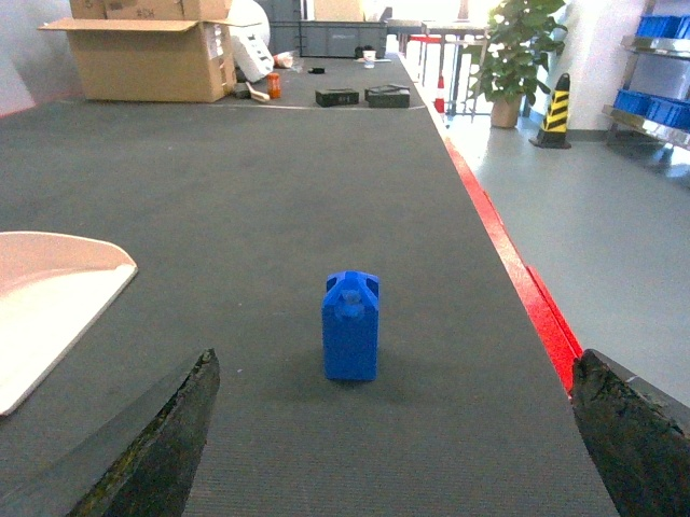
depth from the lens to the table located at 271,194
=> Around 30.6 inches
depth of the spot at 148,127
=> Around 46.2 inches
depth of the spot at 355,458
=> Around 12.3 inches
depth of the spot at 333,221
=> Around 26.6 inches
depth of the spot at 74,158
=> Around 37.0 inches
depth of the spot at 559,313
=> Around 18.3 inches
